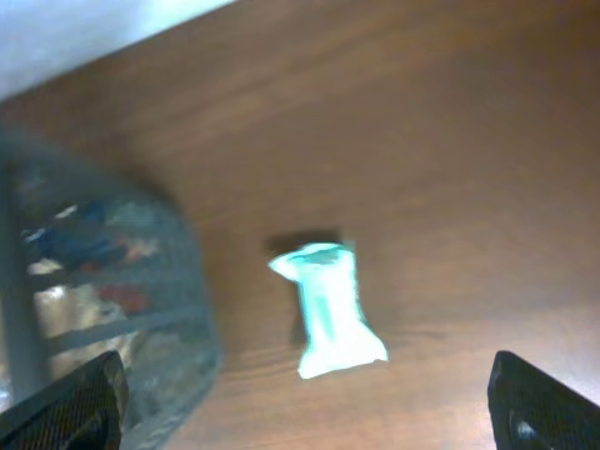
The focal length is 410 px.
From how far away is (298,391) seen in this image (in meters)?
0.424

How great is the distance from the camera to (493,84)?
397 millimetres

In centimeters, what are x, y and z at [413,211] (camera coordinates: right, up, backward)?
(11.5, 1.3, -40.8)

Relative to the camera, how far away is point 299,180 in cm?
43.8

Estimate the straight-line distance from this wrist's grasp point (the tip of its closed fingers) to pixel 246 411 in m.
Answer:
0.383

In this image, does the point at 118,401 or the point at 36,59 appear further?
the point at 36,59

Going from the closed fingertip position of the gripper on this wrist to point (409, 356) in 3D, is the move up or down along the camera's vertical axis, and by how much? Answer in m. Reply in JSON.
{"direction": "down", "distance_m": 0.096}

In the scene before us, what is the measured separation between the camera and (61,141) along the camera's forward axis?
1.688ft

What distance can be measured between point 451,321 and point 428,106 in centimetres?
21.7

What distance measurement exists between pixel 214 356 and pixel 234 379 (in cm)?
3.9

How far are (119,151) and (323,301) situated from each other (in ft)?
1.013

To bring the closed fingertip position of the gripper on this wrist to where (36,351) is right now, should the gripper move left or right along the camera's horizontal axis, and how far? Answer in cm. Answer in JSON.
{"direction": "left", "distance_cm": 12.7}

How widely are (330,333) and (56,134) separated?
42.2 centimetres

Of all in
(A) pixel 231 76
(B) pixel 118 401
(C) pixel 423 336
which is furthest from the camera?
(A) pixel 231 76

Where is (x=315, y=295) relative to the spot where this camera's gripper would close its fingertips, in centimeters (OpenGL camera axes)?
(1.3, -3.3, -29.2)

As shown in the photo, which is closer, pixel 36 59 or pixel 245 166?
pixel 245 166

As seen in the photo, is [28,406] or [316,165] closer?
[28,406]

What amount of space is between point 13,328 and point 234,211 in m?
0.280

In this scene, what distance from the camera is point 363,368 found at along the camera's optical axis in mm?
410

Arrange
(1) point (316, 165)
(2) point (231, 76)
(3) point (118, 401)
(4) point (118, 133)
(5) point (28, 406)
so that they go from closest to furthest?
1. (5) point (28, 406)
2. (3) point (118, 401)
3. (1) point (316, 165)
4. (2) point (231, 76)
5. (4) point (118, 133)

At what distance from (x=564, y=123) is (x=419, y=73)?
0.483ft

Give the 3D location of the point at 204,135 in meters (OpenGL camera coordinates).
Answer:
(-0.109, 0.102, -0.468)

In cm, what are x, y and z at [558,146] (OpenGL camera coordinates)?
(24.7, 7.5, -37.9)

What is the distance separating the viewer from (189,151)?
471mm

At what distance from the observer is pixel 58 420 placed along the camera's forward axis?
0.231 ft

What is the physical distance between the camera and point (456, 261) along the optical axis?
395 millimetres

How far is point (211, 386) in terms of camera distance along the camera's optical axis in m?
0.446
